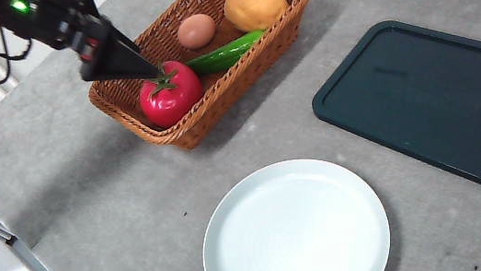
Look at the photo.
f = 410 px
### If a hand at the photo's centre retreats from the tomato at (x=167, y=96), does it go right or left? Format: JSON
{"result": "right"}

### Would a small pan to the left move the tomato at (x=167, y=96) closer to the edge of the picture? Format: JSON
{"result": "no"}

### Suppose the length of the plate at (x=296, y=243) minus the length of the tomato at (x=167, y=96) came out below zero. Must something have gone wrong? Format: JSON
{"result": "yes"}

